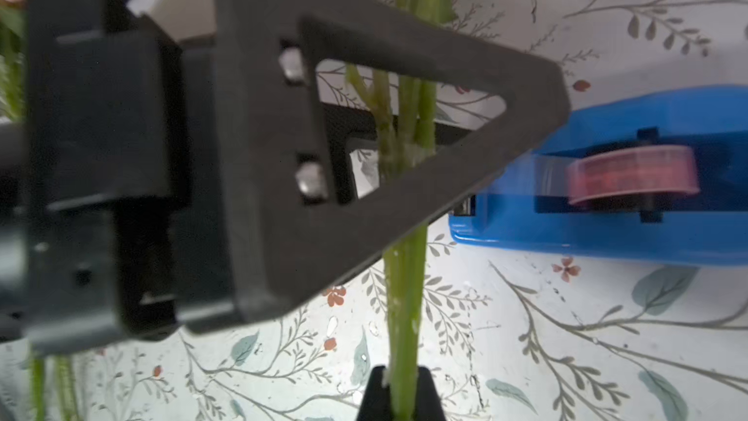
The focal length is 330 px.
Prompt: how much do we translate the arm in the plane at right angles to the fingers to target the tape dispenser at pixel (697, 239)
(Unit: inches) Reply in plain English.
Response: Move the gripper 3.6 in to the right and 1.3 in up.

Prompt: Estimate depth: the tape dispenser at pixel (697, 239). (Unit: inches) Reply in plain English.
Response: It's roughly 4.0 in from the lens.

